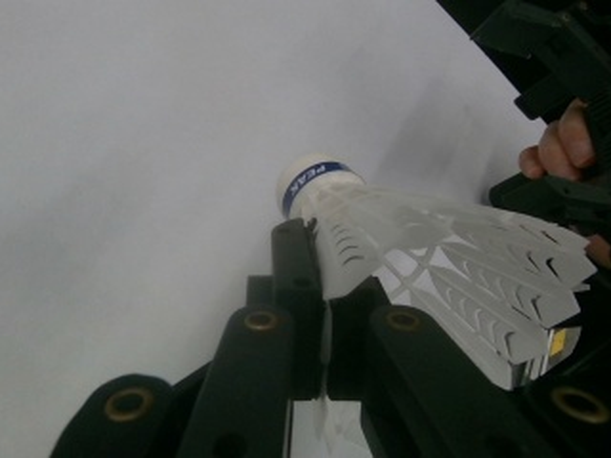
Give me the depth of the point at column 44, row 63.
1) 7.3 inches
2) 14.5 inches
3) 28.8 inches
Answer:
1)
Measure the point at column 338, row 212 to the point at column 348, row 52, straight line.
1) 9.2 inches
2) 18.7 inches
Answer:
1)
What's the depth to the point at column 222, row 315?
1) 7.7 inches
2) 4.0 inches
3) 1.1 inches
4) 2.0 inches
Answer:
1)
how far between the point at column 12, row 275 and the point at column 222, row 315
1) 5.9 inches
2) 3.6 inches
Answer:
2)
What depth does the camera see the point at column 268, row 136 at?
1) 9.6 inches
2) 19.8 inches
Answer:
1)
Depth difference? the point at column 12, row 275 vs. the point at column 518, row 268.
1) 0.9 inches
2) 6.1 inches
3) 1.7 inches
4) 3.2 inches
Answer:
3)
